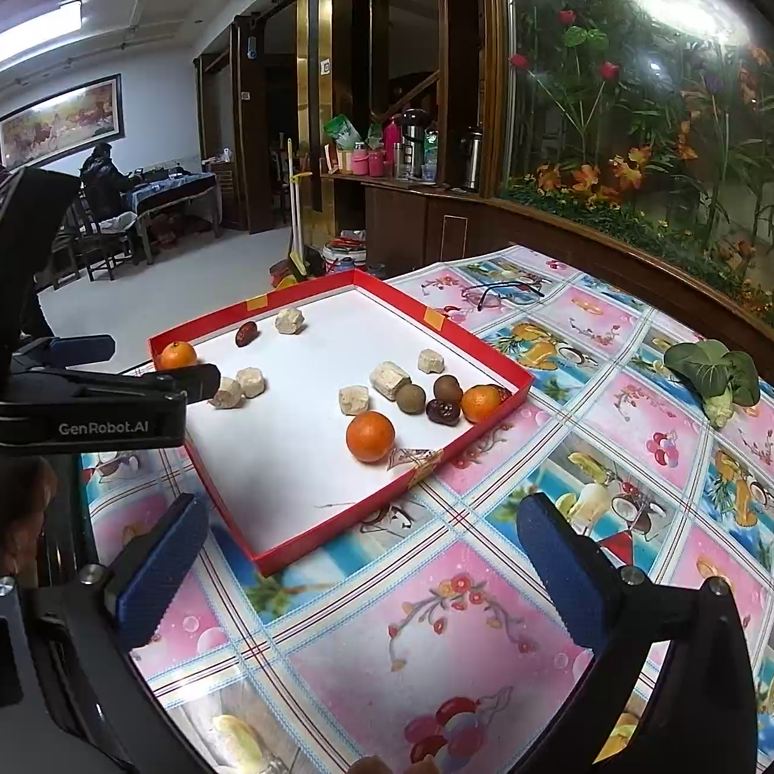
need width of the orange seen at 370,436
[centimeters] That'd be about 3.3 centimeters.
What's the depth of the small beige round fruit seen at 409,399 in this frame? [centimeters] Roughly 27.6 centimeters.
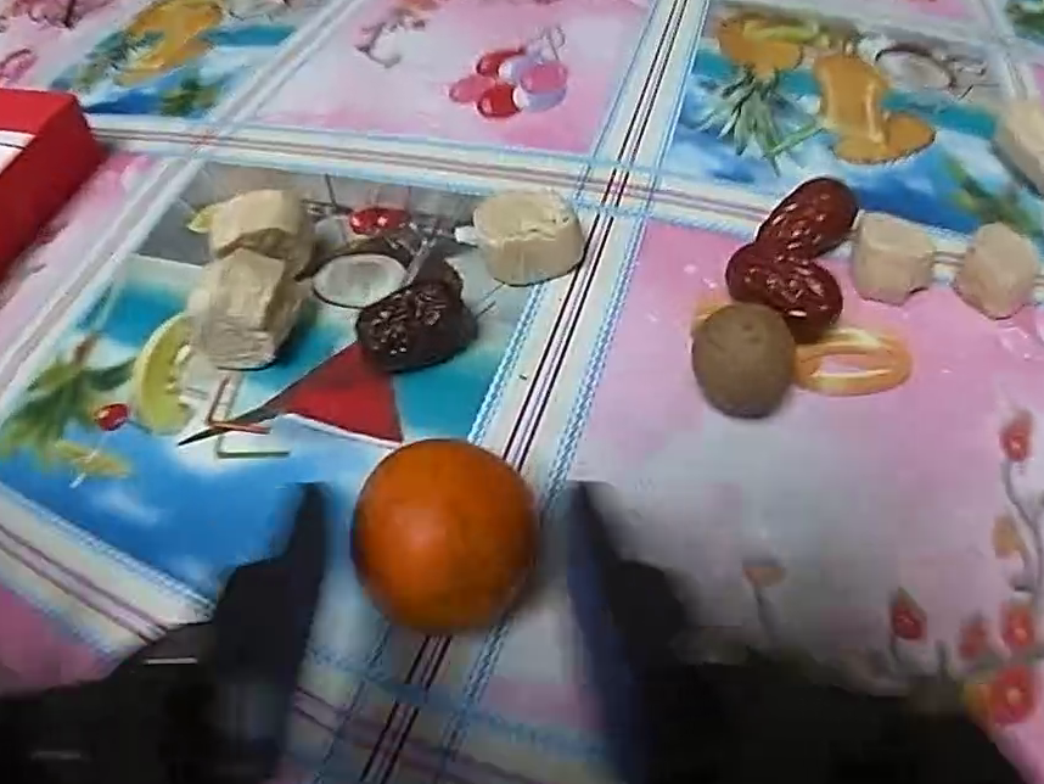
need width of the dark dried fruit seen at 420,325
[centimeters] That'd be about 2.5 centimeters.
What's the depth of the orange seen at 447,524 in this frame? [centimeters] Roughly 11.2 centimeters.
